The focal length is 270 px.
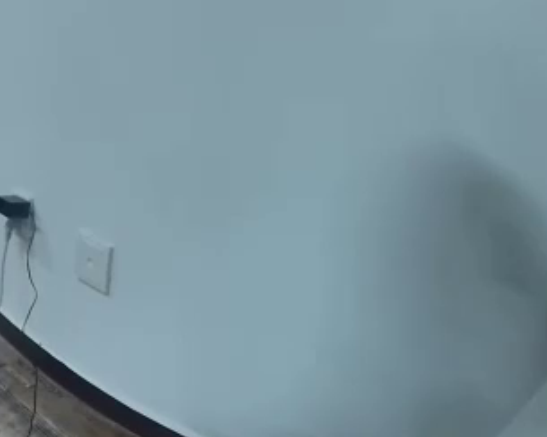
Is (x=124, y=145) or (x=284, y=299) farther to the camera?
(x=124, y=145)

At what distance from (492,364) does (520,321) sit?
83mm

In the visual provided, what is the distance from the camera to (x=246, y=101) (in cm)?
37.7

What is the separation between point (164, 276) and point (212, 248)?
0.325 ft

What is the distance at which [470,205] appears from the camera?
11.72 inches

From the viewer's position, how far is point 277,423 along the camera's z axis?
382 mm

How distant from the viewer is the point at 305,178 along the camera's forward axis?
0.357 m

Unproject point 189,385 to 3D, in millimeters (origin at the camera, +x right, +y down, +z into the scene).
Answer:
(-166, 281, 425)

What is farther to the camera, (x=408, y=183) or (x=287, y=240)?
(x=287, y=240)

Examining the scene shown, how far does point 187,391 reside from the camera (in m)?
0.426

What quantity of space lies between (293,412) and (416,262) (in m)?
0.319

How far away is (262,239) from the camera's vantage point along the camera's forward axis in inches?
14.76

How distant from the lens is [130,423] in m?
0.472

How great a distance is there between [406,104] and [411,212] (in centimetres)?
13.6

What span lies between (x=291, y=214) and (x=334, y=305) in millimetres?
136

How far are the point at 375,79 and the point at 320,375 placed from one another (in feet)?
1.375

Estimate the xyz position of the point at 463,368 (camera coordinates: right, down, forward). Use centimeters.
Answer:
(28.2, 21.1, 29.4)

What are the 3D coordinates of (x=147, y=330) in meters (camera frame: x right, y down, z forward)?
(-0.224, 0.176, 0.440)

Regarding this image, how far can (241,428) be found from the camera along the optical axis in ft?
1.318

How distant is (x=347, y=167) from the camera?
1.124ft

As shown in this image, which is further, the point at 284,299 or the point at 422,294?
the point at 284,299
